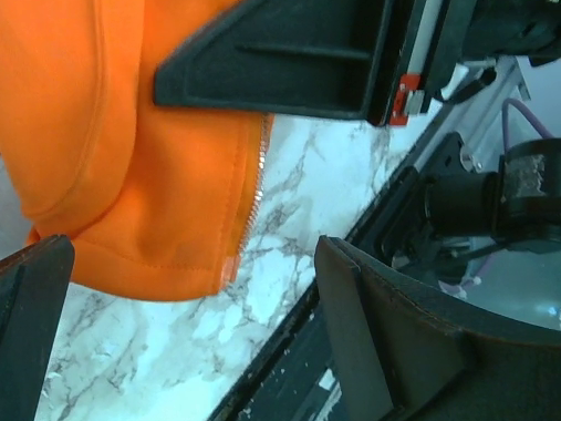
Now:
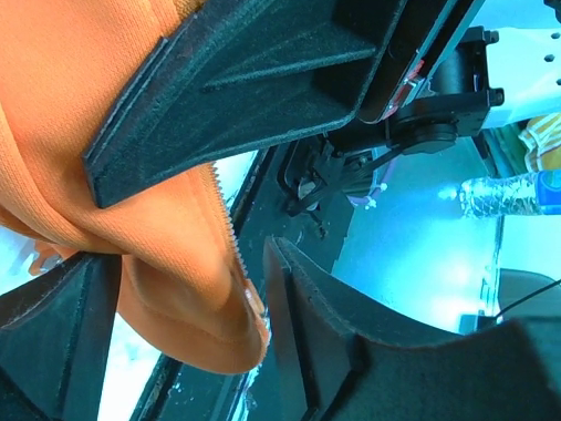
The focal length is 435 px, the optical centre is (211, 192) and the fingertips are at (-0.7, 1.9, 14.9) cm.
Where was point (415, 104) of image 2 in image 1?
[525, 201]
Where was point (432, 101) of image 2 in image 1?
[542, 201]
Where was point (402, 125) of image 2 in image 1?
[511, 220]
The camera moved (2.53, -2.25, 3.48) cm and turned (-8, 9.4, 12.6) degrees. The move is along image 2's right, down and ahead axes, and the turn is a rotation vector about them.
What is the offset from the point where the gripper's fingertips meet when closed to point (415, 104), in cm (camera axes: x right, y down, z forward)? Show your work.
In image 1: (525, 201)
Lens distortion: small
Without the rotation = (525, 201) rotated by (8, -9.4, -12.6) degrees = (420, 86)
Disparity in y = 86 - 104 = -18 px
Pixels from centre = 86 - 192 = -106 px
Depth = (focal length * move down - pixels from centre * move ahead) / disparity = (435 * (-2.25) - (-106) * 3.48) / (-18) = (-978.75 - (-368.88)) / (-18) = -609.87 / (-18) = 33.9 cm
Right of the camera = (x - centre x) * depth / focal length = (415 - 211) * 33.9 / 435 = 15.9 cm
Down from the camera = (y - centre y) * depth / focal length = (104 - 192) * 33.9 / 435 = -6.9 cm
Offset = (right, down, depth) - fingertips = (15.9, -6.9, 33.9) - (-0.7, 1.9, 14.9) = (16.6, -8.8, 19.0) cm
Would the fingertips close on that exact spot? no
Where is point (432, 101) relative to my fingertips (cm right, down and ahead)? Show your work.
In image 1: (542, 201)
Lens distortion: small
Without the rotation = (542, 201) rotated by (8, -9.4, -12.6) degrees = (434, 83)
Disparity in y = 83 - 101 = -18 px
Pixels from centre = 83 - 192 = -109 px
Depth = (focal length * move down - pixels from centre * move ahead) / disparity = (435 * (-2.25) - (-109) * 3.48) / (-18) = (-978.75 - (-379.32)) / (-18) = -599.43 / (-18) = 33.3 cm
Right of the camera ~ 17.0 cm
Down from the camera ~ -7.1 cm
Offset = (right, down, depth) - fingertips = (17.0, -7.1, 33.3) - (-0.7, 1.9, 14.9) = (17.7, -9.0, 18.4) cm
Would the fingertips close on that exact spot? no
